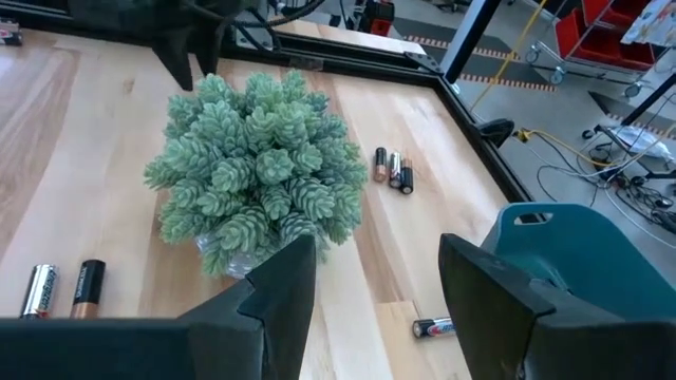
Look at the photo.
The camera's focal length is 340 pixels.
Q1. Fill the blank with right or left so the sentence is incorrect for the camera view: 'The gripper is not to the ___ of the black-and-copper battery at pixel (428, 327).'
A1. left

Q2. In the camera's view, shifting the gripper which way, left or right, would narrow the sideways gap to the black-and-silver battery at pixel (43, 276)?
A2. left

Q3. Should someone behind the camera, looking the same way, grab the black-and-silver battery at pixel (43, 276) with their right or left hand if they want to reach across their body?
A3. right

